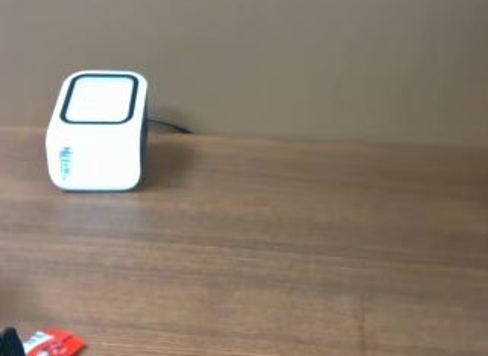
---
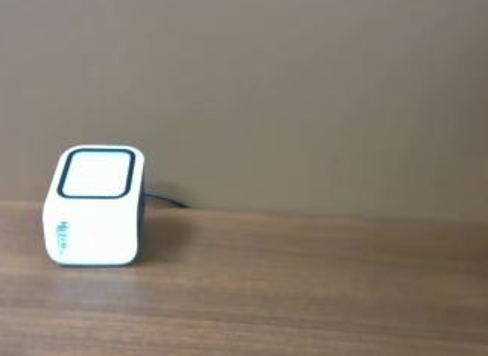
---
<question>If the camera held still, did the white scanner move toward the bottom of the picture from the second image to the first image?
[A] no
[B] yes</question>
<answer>[A]</answer>
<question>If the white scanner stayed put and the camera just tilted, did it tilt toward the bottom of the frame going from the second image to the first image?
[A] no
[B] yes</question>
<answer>[B]</answer>
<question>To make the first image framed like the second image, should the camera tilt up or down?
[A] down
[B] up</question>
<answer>[B]</answer>
